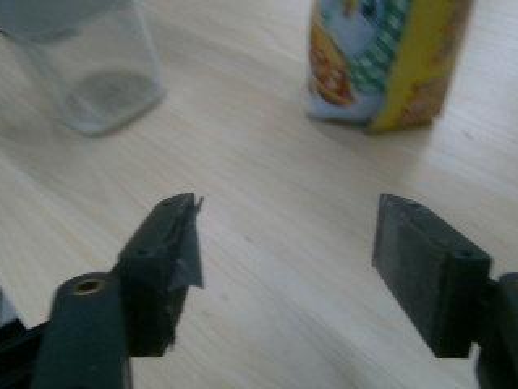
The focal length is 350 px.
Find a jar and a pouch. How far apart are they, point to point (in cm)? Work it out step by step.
Jar: pixel (102, 89), depth ≈ 21.8 cm
Pouch: pixel (389, 55), depth ≈ 16.6 cm
Difference across the image ≈ 15.8 cm
Depth difference = 21.8 − 16.6 = 5.2 cm
Total distance = √(difference across the image² + depth difference²) = √(15.8² + 5.2²) = 16.6 cm
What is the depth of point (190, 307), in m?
0.152
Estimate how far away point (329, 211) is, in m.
0.177
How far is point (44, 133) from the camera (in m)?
0.249
